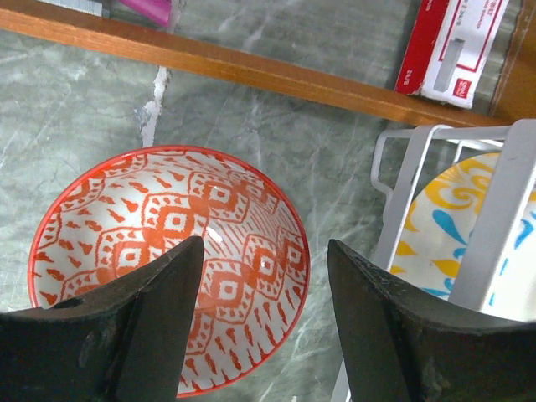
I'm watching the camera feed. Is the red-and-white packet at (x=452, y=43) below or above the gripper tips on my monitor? Above.
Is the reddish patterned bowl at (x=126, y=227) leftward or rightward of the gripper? Left.
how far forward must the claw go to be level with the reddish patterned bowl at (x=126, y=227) About 1.7 cm.
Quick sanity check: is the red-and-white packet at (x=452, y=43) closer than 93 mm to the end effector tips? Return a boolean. False
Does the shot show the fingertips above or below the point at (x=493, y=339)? Above.
